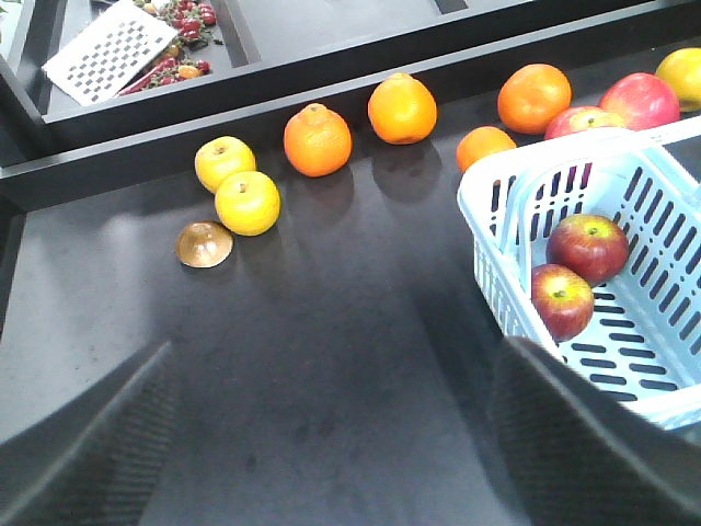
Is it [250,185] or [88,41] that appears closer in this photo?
[250,185]

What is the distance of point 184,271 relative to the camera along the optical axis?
67.9 cm

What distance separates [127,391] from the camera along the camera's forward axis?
0.096m

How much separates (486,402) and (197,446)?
282 mm

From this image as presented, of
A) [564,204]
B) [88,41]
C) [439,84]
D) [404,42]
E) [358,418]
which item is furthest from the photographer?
[88,41]

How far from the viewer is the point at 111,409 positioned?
90 millimetres

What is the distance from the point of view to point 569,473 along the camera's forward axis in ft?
0.291

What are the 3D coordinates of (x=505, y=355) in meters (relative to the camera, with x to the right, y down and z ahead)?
(0.035, 0.024, 0.115)

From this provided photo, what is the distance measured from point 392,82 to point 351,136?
0.295 feet

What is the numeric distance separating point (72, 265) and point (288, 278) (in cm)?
28.9

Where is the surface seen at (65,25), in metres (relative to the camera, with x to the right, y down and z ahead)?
(-0.563, -0.443, 1.131)

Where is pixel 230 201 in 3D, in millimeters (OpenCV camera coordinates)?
(-130, -47, 661)

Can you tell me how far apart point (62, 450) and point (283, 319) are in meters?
0.542

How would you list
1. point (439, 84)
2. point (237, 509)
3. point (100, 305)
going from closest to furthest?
1. point (237, 509)
2. point (100, 305)
3. point (439, 84)

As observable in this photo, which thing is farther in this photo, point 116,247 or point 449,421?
point 116,247

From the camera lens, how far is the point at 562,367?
0.340 feet

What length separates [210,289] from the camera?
0.655 m

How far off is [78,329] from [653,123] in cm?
72.1

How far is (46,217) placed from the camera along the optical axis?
773 mm

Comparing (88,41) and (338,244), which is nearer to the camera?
(338,244)

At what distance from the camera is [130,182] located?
79.4 cm

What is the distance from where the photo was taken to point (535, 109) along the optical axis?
701mm

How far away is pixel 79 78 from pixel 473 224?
803mm
